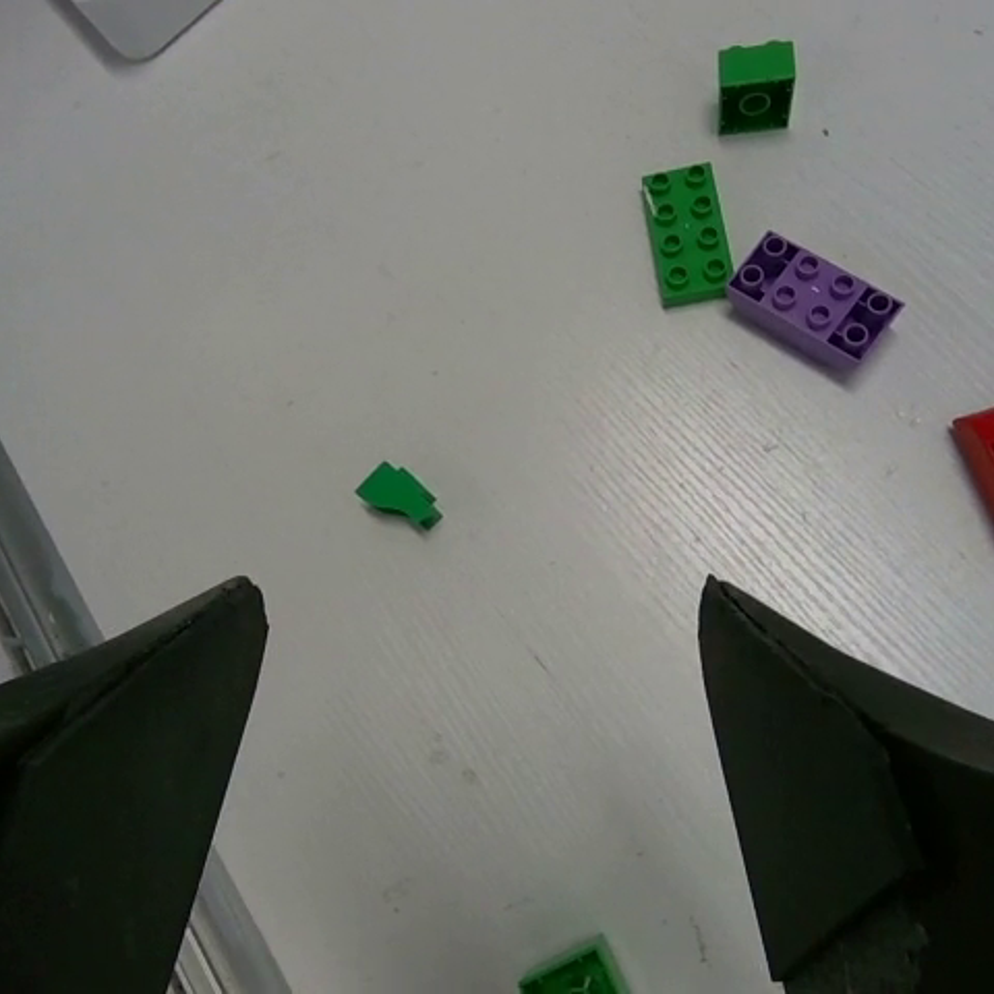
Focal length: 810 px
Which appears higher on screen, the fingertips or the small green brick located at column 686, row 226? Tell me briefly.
In the frame, the small green brick located at column 686, row 226 appears higher than the fingertips.
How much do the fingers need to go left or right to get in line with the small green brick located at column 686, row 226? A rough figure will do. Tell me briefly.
80 mm to the right, roughly.
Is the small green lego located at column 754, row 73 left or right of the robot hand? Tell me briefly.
Right, I think.
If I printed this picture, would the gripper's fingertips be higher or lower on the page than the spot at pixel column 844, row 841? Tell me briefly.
The gripper's fingertips are higher in the picture.
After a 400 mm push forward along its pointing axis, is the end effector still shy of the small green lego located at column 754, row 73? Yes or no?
No
